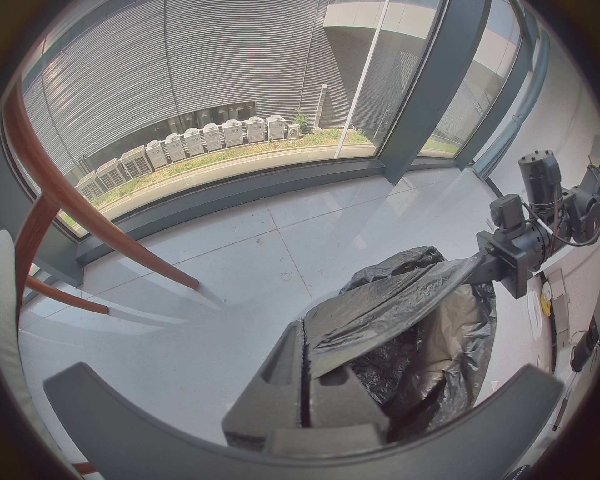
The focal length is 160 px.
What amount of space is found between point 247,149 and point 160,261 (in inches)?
17.08

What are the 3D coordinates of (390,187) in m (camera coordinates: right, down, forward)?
(0.462, -0.272, 0.742)

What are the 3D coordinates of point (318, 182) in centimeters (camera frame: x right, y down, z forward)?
(7.8, -23.3, 63.3)

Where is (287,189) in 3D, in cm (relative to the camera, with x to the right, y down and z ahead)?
(-4.5, -18.9, 59.2)

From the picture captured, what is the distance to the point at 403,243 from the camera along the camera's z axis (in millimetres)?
571

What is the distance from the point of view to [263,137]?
48.0 cm

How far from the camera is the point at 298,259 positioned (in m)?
0.47

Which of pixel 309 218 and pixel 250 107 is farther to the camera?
pixel 309 218

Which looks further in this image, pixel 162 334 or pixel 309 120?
pixel 309 120

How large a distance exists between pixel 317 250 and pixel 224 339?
1.170 ft

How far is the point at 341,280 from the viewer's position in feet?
1.52

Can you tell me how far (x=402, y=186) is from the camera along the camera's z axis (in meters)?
0.77

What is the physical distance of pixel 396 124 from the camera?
0.59 metres

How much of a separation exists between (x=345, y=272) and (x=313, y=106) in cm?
55.4

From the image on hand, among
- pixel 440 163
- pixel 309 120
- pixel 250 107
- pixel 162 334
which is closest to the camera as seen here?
pixel 162 334

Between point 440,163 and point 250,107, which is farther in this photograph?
point 440,163

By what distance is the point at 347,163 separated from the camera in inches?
26.98

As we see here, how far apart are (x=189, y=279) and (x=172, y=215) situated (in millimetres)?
237

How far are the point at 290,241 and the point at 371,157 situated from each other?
2.124 ft

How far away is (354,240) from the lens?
1.769 feet

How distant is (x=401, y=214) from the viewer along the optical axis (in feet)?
2.13

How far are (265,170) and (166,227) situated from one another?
1.323ft

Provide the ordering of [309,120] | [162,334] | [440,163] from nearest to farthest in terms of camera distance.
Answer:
[162,334]
[309,120]
[440,163]
